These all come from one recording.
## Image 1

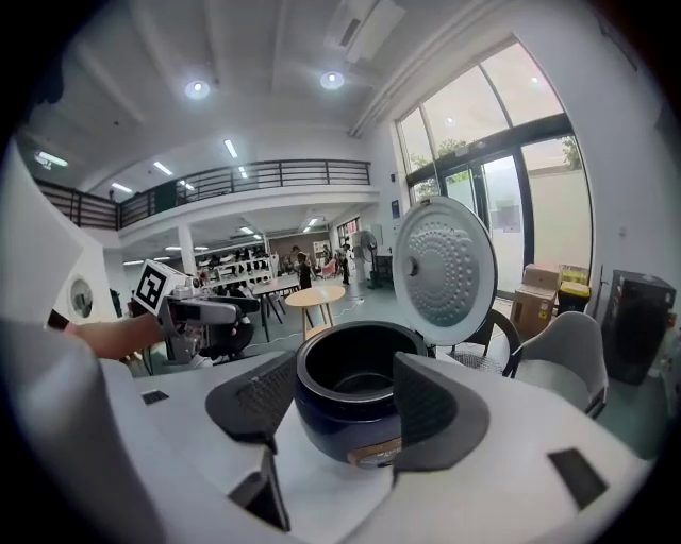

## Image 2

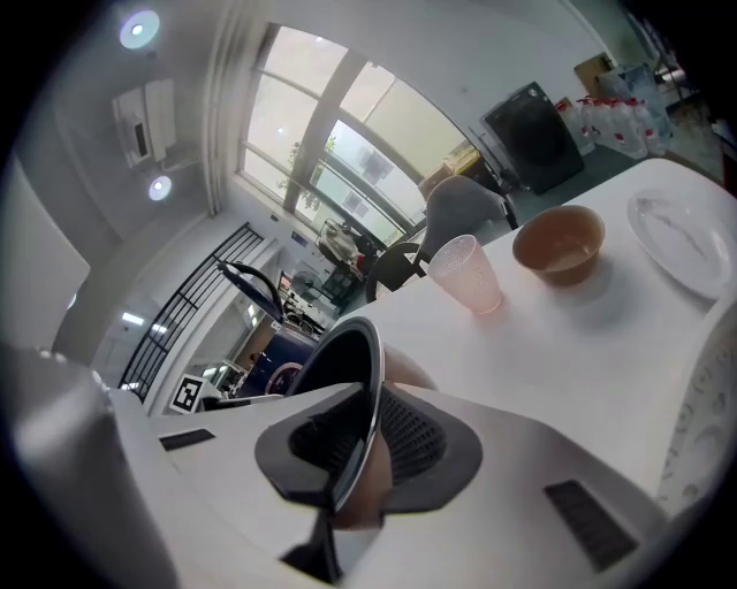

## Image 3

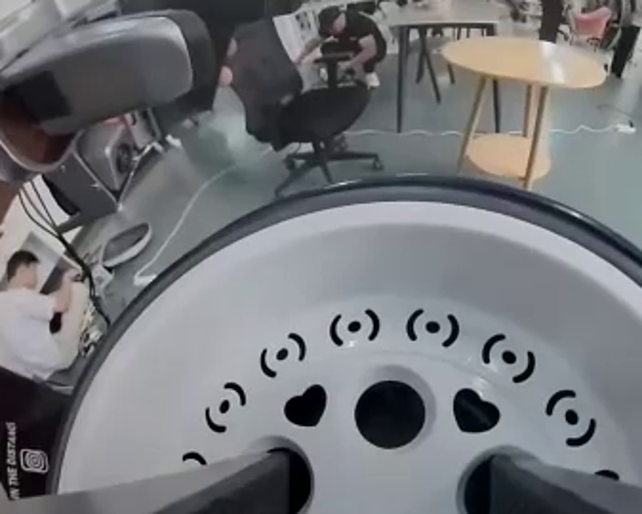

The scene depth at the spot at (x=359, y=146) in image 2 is 2.9 metres.
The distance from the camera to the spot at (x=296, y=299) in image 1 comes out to 1.9 metres.
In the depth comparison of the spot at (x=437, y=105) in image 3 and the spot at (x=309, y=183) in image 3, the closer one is the spot at (x=309, y=183) in image 3.
